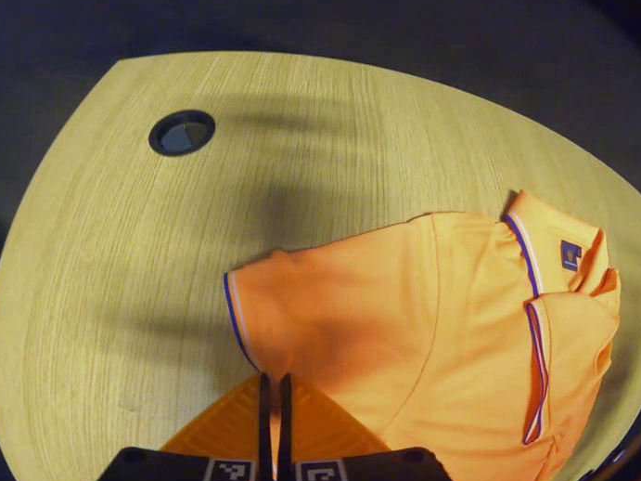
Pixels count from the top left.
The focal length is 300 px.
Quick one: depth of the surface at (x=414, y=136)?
24.8 cm
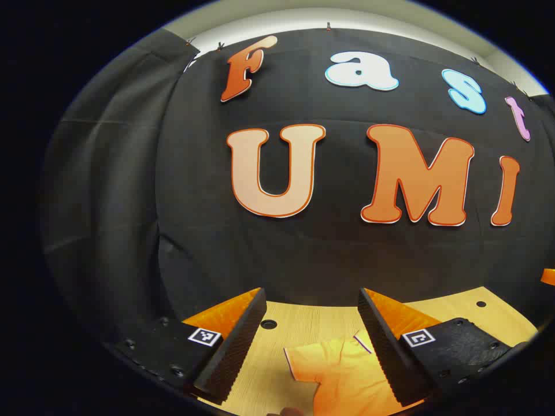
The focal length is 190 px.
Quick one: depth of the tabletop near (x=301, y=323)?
50.7 cm
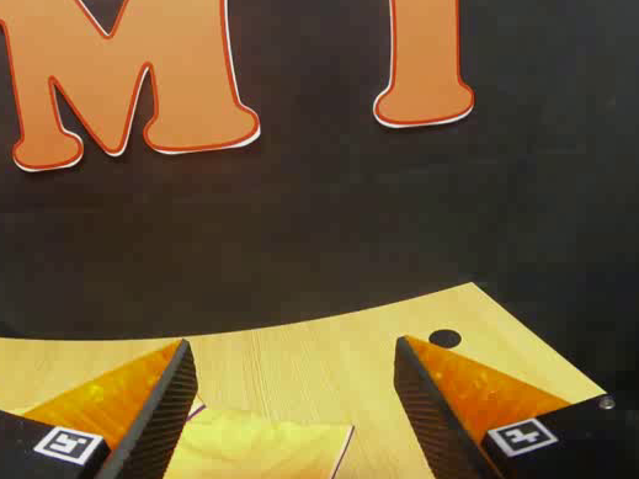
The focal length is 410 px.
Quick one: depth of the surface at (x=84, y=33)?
36.8 cm
